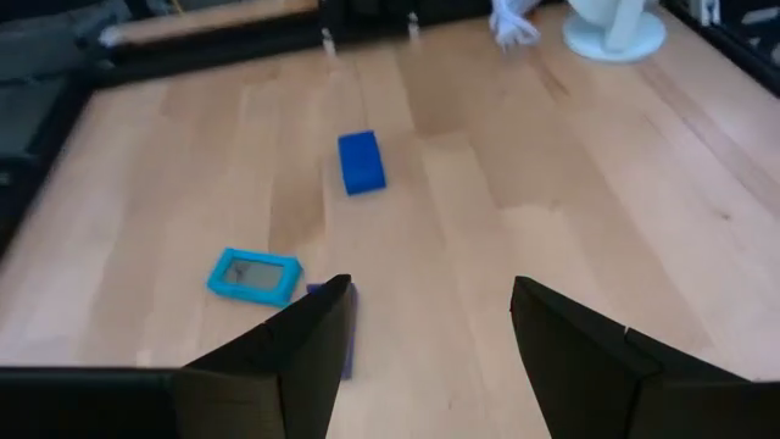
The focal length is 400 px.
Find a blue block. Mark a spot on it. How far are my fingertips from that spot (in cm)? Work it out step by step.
Where the fingertips would meet: pixel (430, 292), depth ≈ 11.0 cm
Blue block: pixel (361, 162), depth ≈ 34.4 cm
Forward = object depth - fingertip depth = 34.4 - 11.0 = 23.4 cm
Right of the fingertips ≈ -3.8 cm
Down from the fingertips ≈ -7.2 cm
Total distance = √(forward² + right² + down²) = √(23.4² + (-3.8)² + (-7.2)²) = 24.8 cm
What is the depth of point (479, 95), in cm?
40.8
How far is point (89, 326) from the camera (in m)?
0.295
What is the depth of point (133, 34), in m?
0.558
